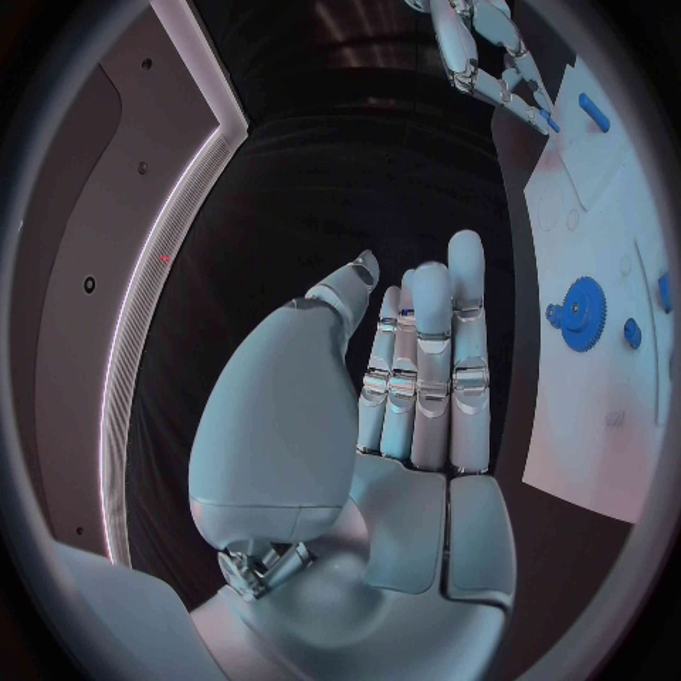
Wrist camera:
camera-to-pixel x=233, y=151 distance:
104 cm
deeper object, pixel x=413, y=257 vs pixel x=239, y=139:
pixel x=239, y=139
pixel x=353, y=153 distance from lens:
75 cm
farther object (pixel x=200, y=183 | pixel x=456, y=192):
pixel x=200, y=183
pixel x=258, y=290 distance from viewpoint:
70 cm
